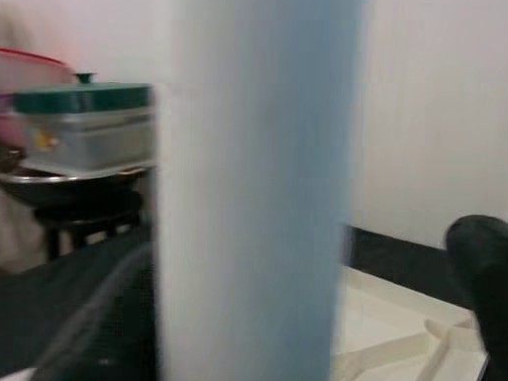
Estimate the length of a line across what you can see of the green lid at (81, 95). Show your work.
True size ~ 5.8 cm
Opposite edges: (81, 84), (83, 111)
Size in pixels = sqrt((83 - 81)**2 + (111 - 84)**2) = 27 px
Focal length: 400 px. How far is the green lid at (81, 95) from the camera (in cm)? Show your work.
Depth = focal length * true size / size in pixels = 400 * 5.8 / 27 = 85.9 cm
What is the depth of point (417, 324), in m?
0.55
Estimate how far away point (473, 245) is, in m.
0.09
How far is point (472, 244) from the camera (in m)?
0.09
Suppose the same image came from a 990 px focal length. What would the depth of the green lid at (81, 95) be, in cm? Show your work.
Depth = focal length * true size / size in pixels = 990 * 5.8 / 27 = 212.7 cm
